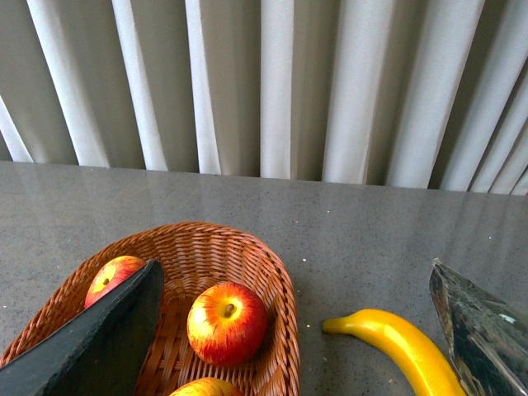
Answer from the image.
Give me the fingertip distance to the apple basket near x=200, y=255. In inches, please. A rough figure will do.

13 in.

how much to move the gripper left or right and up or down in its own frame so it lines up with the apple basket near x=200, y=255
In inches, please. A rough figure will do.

Left 3 in, then down 8 in.

